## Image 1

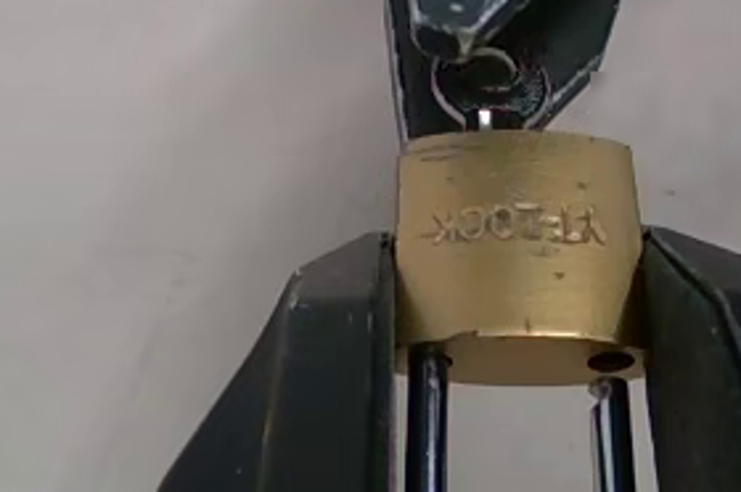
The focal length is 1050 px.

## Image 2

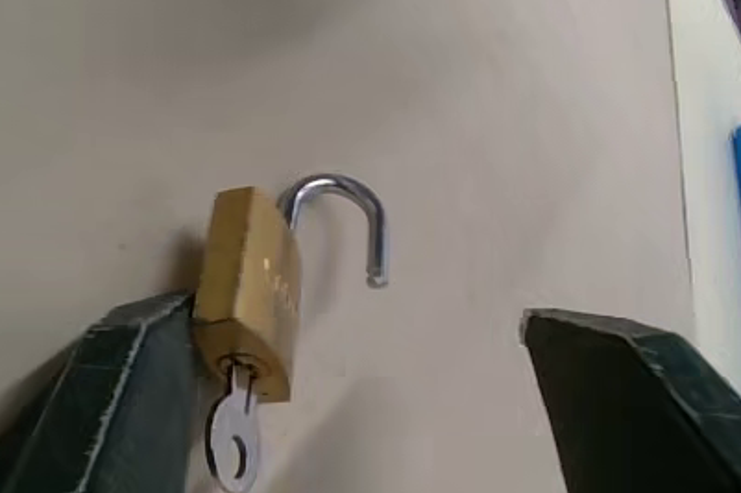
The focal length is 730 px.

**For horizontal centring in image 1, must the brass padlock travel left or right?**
left

